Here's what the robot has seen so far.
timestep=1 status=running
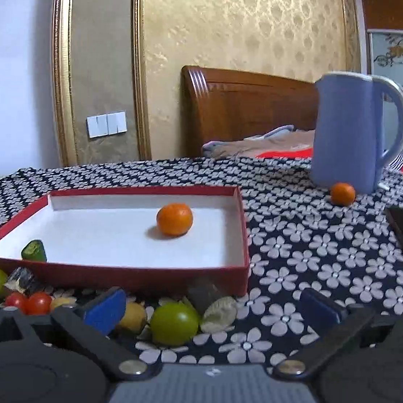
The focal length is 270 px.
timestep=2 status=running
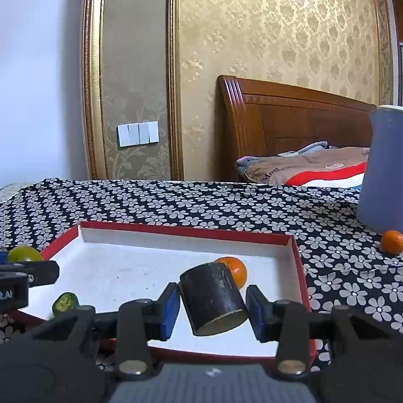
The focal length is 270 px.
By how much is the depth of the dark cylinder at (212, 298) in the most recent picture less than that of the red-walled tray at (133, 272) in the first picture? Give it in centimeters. 10 cm.
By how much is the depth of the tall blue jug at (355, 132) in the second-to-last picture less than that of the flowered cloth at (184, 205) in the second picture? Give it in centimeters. 11 cm.
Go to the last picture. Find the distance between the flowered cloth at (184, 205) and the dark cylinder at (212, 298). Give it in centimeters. About 43 cm.
